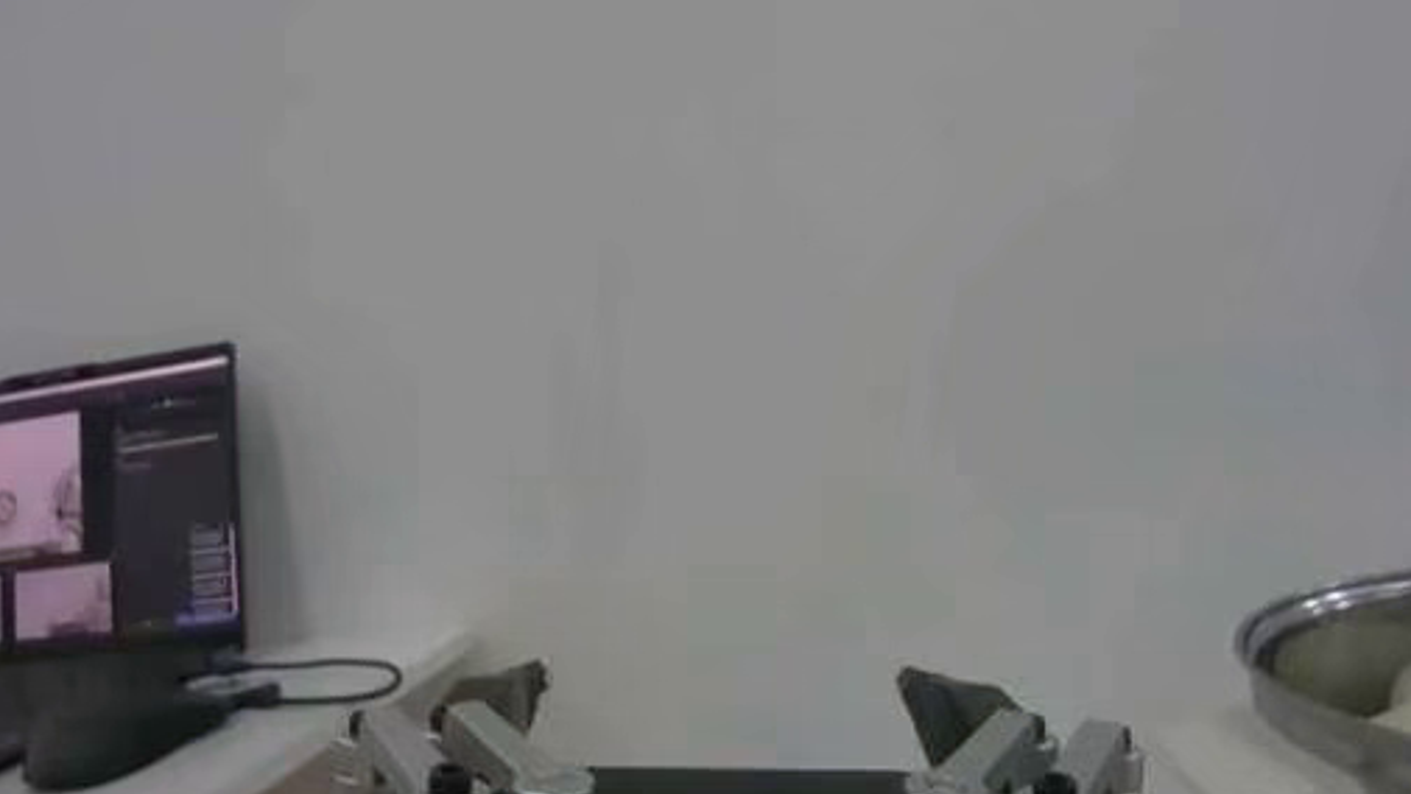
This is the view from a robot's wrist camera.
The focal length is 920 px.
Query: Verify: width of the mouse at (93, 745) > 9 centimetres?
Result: no
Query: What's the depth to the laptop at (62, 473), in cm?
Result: 74.5 centimetres
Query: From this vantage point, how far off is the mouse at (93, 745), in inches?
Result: 18.5 inches
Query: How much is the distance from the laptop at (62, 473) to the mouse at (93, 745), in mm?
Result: 369 millimetres
